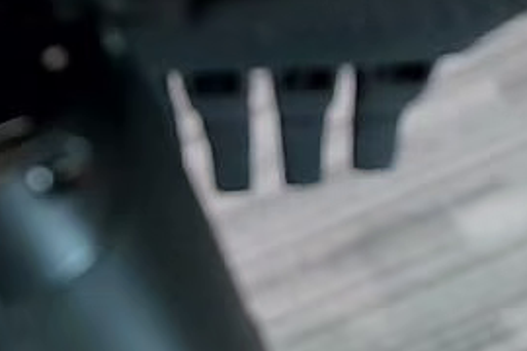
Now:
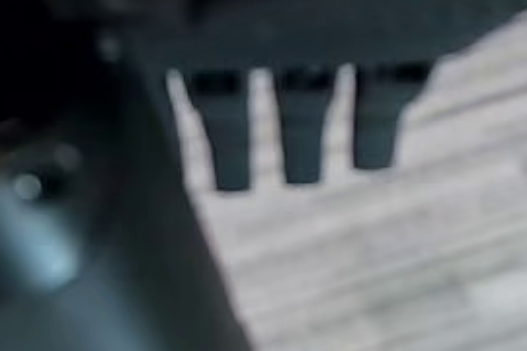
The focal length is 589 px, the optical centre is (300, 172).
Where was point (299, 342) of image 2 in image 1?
[290, 282]
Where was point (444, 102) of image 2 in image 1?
hidden
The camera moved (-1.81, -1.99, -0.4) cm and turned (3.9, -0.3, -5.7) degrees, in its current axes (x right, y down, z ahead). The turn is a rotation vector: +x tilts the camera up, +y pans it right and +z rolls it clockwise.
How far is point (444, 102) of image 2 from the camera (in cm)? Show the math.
Match in image 1: hidden, so can't triangulate
Depth: about 62.6 cm
